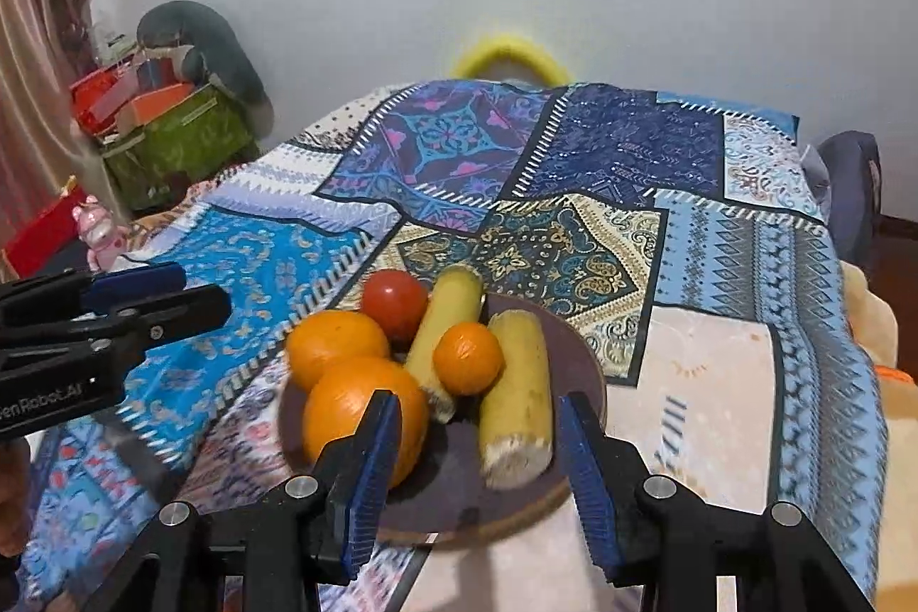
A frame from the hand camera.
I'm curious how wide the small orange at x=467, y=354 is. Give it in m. roughly 0.04 m
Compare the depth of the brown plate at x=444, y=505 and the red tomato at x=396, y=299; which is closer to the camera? the brown plate
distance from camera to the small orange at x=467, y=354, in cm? roughly 21 cm
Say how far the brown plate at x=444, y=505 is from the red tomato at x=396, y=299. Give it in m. roughly 0.13 m
